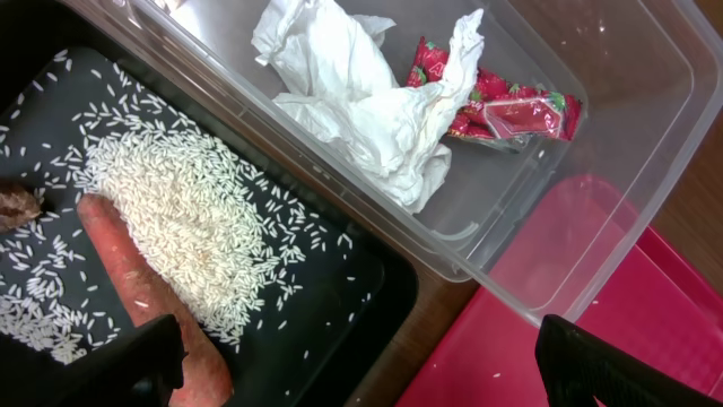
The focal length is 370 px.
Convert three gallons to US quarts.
12 quarts

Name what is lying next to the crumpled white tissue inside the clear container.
A shiny red wrapper is lying next to the tissue.

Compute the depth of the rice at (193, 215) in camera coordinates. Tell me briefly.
Maybe 0.235 meters.

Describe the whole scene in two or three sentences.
A black tray on a wooden surface holds scattered white rice, a long orange-brown root vegetable and a brown lump at the left edge. Beside it, a clear plastic container holds a crumpled white tissue and a shiny red wrapper, and a bright pink plastic item sits partly beneath the container. Black gripper fingers show at the bottom of the view.

